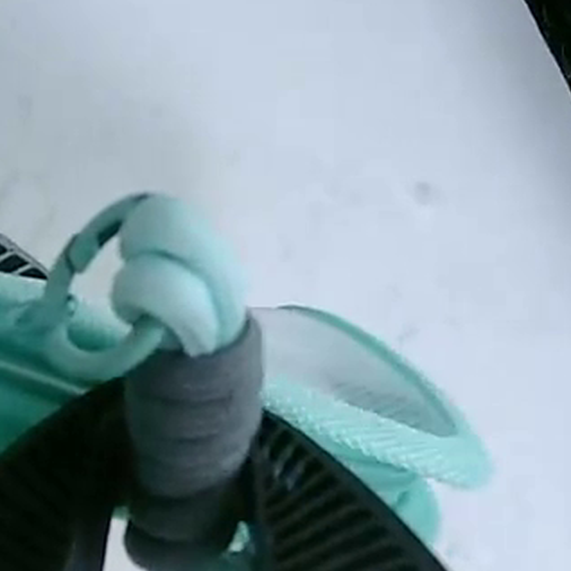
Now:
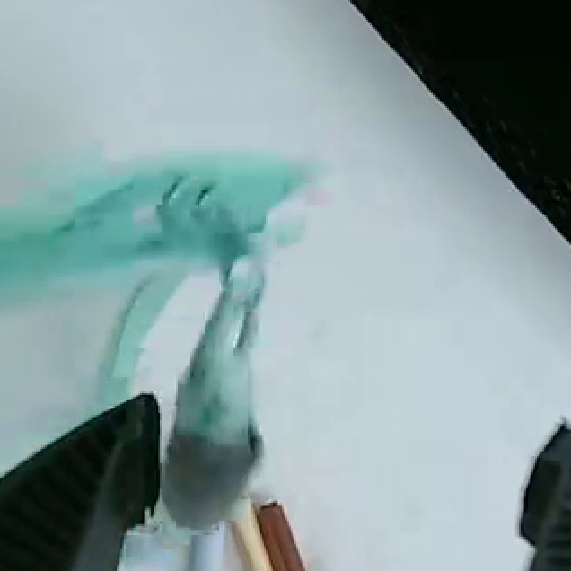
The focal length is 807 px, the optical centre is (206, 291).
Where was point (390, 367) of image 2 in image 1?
[570, 337]
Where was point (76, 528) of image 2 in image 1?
on the gripper
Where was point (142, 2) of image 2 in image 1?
out of view
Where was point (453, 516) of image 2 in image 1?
out of view
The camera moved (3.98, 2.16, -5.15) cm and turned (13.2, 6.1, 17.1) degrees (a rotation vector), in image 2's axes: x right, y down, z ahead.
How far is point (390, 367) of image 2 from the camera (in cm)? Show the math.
Match in image 1: (570, 337)
Lens distortion: small
Without the rotation = (570, 337) rotated by (-13.2, -6.1, -17.1) degrees = (504, 424)
Shift in x = 504 - 390 = 114 px
Pixels from centre = 504 - 206 = 298 px
Depth = (focal length * move right - pixels from centre * move ahead) / shift = (807 * 3.98 - 298 * (-5.15)) / 114 = (3211.86 - (-1534.7)) / 114 = 4746.56 / 114 = 41.6 cm
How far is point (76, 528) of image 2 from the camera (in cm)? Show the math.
Match in image 1: it moves with the camera, so can't triangulate
Estimated depth ~ 9.8 cm
